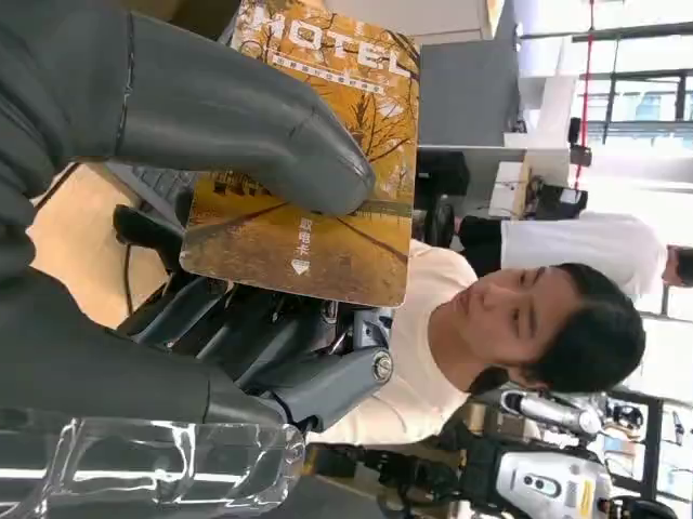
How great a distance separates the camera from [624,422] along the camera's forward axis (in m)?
3.64

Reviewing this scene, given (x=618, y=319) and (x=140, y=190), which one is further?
(x=618, y=319)

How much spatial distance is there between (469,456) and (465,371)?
1318 millimetres

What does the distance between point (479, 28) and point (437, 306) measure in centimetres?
43.9

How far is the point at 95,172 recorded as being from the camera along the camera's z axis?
442mm

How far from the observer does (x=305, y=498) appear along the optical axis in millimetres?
2475

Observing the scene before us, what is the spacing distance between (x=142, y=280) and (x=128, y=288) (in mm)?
20

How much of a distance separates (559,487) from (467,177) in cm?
211.0

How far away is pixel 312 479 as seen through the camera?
2514 mm

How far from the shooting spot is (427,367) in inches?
30.57

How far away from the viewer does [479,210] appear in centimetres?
332.2

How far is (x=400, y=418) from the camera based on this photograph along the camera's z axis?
0.75m

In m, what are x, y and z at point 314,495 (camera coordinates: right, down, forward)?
(-0.174, 1.298, 2.548)

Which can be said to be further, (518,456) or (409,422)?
(518,456)

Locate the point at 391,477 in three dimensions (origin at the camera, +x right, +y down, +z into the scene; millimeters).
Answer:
(200, 969, 2060)

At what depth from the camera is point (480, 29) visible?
0.68 m
